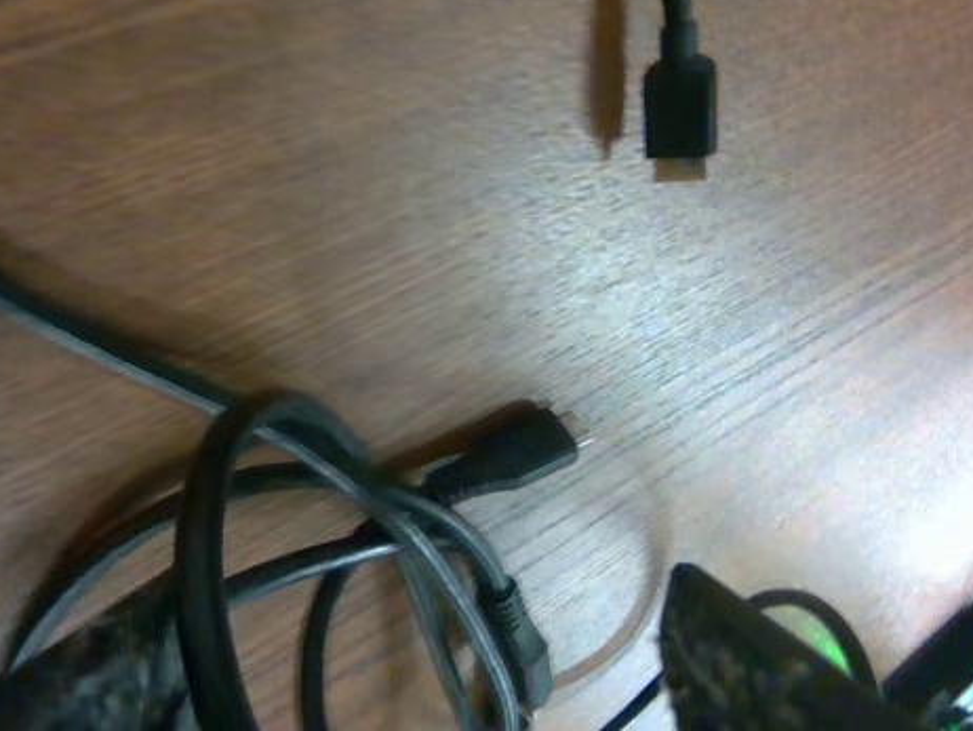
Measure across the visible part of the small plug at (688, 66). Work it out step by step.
Actual size ~ 1.3 cm
Opposite edges: (651, 66), (715, 66)
Size in the image = 715 - 651 = 64 px
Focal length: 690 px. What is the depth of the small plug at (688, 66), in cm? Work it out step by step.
Distance from the camera = focal length * actual size / size in the image = 690 * 1.3 / 64 = 14.0 cm
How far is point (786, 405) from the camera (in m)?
0.243
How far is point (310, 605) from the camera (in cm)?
16.1
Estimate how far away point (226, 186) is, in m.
0.121
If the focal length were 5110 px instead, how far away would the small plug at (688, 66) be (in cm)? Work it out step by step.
Distance from the camera = focal length * actual size / size in the image = 5110 * 1.3 / 64 = 103.8 cm
